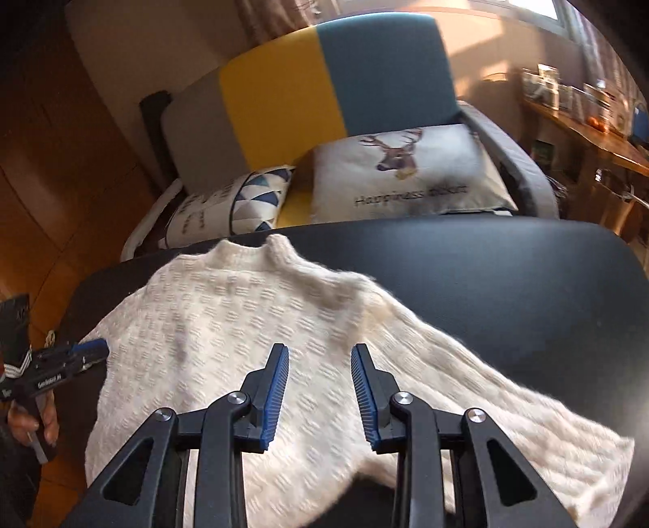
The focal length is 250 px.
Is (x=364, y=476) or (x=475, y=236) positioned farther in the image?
(x=475, y=236)

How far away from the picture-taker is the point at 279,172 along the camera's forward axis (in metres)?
0.762

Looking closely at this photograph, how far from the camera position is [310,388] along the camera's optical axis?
0.695ft

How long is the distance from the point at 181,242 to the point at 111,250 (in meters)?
0.756

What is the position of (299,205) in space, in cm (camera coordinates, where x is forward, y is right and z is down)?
(71.9, -5.8, -23.4)

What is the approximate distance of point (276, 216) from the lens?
0.691m

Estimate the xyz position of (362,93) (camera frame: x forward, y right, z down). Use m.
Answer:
(0.575, 0.127, -0.567)

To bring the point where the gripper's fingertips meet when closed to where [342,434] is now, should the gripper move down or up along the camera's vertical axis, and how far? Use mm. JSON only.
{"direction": "down", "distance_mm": 78}

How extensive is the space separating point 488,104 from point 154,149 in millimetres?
1505

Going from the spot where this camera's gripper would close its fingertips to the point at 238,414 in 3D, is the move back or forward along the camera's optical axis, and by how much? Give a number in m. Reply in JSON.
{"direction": "back", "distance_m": 0.057}

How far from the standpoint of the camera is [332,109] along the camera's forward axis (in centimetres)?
63.1

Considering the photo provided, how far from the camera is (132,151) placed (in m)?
1.063

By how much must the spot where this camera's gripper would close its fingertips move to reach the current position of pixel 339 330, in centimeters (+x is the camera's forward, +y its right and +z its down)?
(10.8, 1.9, 0.7)

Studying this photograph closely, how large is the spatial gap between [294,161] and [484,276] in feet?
2.462

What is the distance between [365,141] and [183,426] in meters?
0.701

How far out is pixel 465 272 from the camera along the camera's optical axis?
24.6 centimetres

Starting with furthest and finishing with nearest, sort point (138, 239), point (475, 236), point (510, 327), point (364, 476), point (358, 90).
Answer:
point (138, 239)
point (358, 90)
point (475, 236)
point (510, 327)
point (364, 476)

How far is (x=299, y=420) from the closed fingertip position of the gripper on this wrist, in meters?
0.106

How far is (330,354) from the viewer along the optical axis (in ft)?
0.744

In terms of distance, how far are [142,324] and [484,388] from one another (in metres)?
0.460

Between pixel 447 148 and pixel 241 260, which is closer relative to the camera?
pixel 241 260

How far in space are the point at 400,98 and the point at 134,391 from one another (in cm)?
91.2

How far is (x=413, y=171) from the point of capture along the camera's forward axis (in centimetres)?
51.6

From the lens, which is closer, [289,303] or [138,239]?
[289,303]

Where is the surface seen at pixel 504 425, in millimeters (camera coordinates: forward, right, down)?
(132, 146, 111)

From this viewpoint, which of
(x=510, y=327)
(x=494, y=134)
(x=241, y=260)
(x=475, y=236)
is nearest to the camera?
(x=510, y=327)

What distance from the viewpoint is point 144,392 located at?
0.251 m
